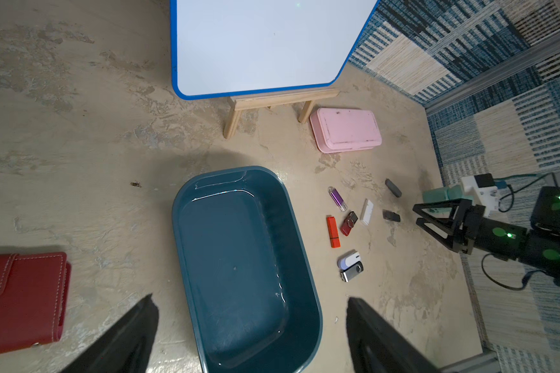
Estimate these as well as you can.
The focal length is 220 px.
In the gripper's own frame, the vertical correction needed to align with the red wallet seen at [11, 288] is 8.0 cm down.
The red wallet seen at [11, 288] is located 25.1 cm from the end effector's fingertips.
